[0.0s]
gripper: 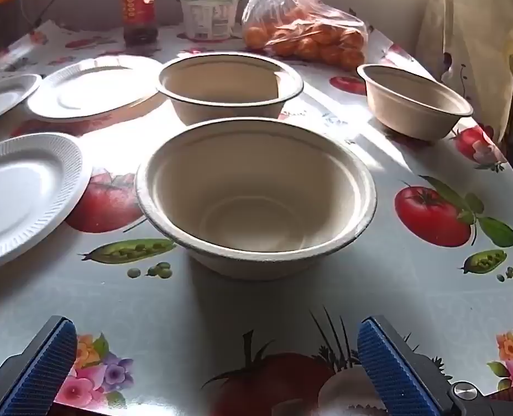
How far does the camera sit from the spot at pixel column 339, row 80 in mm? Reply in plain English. Maybe 442 mm.
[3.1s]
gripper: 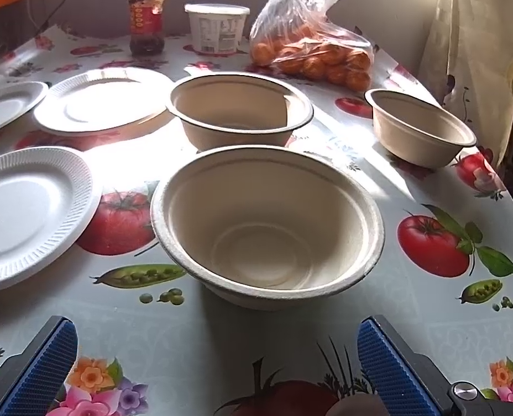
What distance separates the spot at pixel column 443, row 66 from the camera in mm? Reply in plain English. The depth is 688 mm.
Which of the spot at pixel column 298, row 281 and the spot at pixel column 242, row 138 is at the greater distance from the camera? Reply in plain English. The spot at pixel column 242, row 138 is further.
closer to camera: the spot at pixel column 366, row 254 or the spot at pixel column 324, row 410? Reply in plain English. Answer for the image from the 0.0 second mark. The spot at pixel column 324, row 410.
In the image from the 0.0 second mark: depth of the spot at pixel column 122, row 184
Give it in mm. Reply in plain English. It's about 243 mm away.
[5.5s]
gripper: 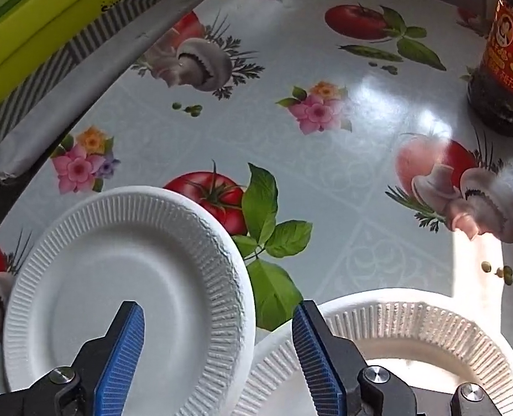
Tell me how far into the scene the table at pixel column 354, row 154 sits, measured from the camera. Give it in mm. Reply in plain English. 218 mm or so.
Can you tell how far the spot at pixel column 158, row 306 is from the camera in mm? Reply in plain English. It's about 183 mm away.
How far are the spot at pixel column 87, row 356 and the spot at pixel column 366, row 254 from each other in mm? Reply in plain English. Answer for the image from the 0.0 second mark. Somewhere around 172 mm.
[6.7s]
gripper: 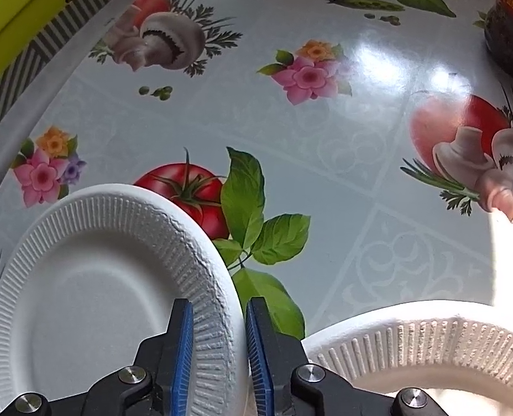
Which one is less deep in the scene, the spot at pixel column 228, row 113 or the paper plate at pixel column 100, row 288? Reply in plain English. The paper plate at pixel column 100, row 288.
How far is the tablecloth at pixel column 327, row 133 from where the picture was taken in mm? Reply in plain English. I'd estimate 171 mm.
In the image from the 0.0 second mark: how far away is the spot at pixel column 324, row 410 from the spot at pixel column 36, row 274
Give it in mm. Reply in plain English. Just about 178 mm.
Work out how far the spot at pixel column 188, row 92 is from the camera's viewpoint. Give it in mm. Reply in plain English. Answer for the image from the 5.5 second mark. That's 263 mm.
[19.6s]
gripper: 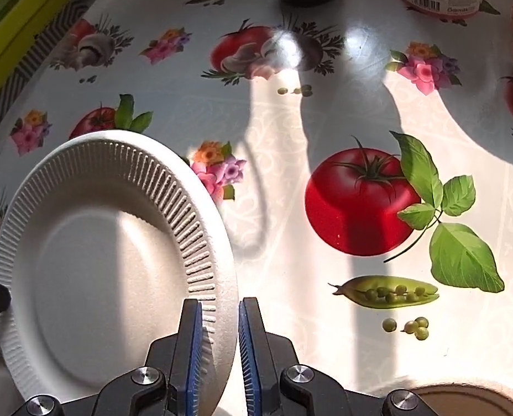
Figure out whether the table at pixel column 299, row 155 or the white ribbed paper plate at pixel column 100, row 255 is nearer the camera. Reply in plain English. The white ribbed paper plate is in front.
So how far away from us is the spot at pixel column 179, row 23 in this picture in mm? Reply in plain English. Somewhere near 328 mm.
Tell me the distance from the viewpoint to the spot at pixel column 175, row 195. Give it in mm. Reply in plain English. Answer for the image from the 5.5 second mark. I'd say 197 mm.
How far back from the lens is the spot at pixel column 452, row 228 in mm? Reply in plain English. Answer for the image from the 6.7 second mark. About 137 mm from the camera.
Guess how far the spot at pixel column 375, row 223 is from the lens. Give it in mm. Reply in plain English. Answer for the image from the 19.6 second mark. 185 mm, roughly.
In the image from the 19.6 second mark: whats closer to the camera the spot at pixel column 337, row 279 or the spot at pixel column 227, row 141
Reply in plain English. The spot at pixel column 337, row 279, it seems.
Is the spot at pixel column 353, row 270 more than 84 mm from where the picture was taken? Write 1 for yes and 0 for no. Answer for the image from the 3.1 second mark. 1
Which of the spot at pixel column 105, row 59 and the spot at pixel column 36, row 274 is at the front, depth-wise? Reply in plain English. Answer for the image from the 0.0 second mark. That would be the spot at pixel column 36, row 274.
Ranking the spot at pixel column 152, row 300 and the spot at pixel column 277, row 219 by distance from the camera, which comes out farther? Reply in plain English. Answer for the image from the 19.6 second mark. The spot at pixel column 277, row 219 is more distant.
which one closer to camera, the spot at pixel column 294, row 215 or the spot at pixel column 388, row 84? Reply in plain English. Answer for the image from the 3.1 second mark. It looks like the spot at pixel column 294, row 215 is nearer.
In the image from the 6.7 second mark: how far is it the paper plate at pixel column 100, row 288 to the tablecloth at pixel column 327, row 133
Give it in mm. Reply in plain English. 140 mm
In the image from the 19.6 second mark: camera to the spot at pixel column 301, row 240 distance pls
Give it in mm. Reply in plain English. Looks like 194 mm.
